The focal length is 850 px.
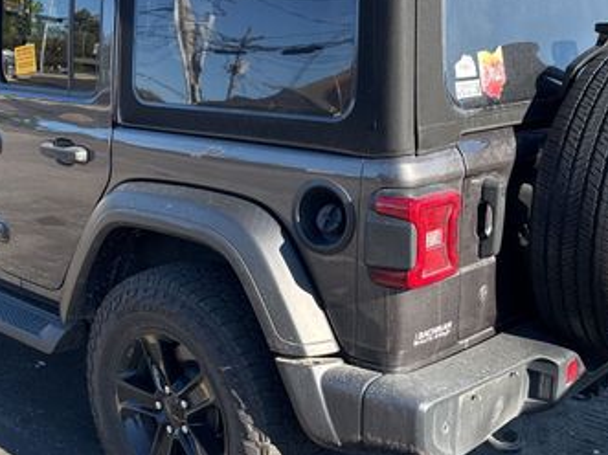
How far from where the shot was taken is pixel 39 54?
3.15 meters

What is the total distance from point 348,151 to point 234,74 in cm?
49

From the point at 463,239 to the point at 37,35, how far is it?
5.89 ft

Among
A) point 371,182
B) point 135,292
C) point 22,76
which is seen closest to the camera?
point 371,182

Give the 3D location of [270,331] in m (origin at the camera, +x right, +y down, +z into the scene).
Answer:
(-0.09, 0.29, 2.35)

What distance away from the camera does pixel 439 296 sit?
2.35 m

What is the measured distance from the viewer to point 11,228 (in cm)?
334

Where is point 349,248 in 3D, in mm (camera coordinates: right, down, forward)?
(118, 55, 2244)

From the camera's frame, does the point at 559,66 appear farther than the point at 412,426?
Yes

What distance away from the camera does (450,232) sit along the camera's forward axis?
2.30 m

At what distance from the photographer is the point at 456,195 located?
2.30m

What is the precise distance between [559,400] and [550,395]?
6 cm

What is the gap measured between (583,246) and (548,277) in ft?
0.47

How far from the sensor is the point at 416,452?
7.24ft

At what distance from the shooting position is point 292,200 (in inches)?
91.4

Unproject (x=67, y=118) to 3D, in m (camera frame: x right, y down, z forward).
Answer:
(-0.83, -0.38, 2.96)

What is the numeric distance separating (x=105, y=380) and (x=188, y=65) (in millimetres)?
1103

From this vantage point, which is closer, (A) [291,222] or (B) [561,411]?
(A) [291,222]

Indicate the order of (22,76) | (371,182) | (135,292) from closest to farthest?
(371,182), (135,292), (22,76)

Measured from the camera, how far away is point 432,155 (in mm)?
2237

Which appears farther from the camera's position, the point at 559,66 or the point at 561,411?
the point at 561,411

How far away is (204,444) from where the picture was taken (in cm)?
272

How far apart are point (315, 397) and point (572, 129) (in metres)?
1.03
